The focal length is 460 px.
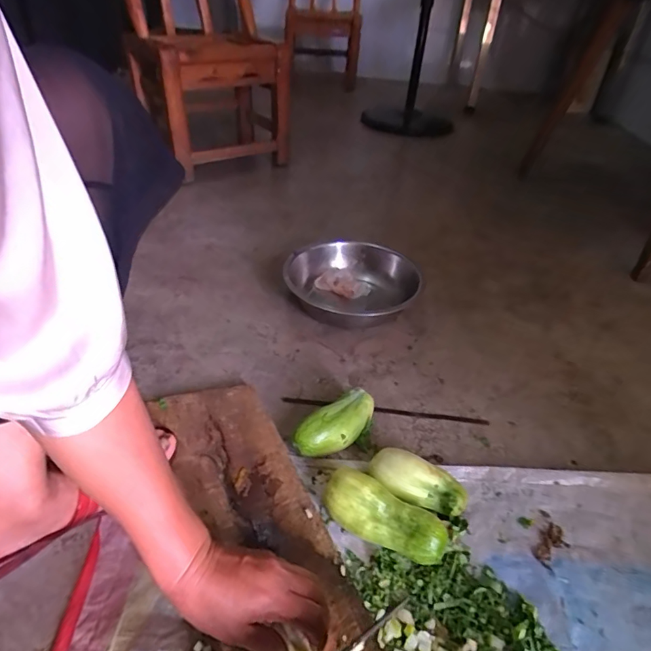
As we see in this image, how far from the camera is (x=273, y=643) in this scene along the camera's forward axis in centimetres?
38.5

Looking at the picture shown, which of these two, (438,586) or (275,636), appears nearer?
(275,636)

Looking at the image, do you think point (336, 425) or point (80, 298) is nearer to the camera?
point (80, 298)

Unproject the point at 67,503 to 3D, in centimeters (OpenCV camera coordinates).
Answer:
(-26.1, 18.0, 46.4)

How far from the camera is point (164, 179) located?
42.7 centimetres

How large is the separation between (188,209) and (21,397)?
952mm

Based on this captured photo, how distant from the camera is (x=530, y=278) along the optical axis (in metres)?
1.034

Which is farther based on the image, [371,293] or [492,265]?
[492,265]

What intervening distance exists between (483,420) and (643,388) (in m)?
0.315

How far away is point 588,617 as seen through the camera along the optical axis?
0.472 metres

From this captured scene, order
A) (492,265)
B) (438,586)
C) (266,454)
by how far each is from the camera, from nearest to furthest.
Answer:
(438,586) → (266,454) → (492,265)

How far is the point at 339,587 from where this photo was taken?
0.461 m

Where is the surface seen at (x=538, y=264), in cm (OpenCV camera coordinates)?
(50.3, -14.4, 108.0)

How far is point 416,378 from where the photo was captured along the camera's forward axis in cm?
73.5

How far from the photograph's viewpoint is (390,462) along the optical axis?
0.544 metres

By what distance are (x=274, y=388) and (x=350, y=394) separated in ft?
0.417

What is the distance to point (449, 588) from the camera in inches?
18.85

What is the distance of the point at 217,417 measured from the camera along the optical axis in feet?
2.000

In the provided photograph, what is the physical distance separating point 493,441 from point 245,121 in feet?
4.265

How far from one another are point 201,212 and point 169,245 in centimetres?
23.8

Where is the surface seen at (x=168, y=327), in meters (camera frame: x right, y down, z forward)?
(-0.265, 0.004, 0.774)

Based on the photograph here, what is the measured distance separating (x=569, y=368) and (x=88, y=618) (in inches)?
30.69

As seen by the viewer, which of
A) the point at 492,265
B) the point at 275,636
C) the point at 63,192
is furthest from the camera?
the point at 492,265
